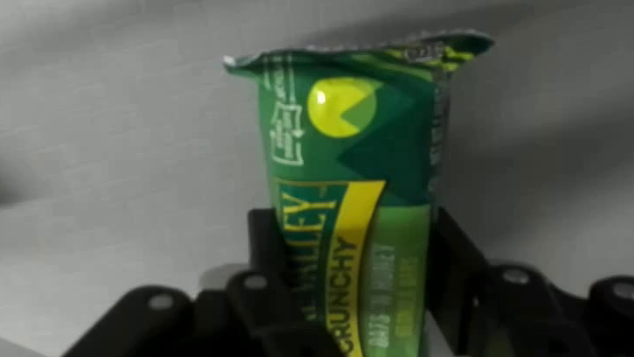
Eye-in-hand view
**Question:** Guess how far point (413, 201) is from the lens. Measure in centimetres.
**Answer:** ~15.0 centimetres

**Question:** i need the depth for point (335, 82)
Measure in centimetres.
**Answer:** ~13.6 centimetres

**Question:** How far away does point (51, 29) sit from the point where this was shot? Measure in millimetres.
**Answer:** ~173 millimetres

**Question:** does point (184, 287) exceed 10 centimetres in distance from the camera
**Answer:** yes

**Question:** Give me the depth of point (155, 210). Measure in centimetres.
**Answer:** ~20.6 centimetres

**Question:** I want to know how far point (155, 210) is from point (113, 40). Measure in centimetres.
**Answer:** ~5.8 centimetres

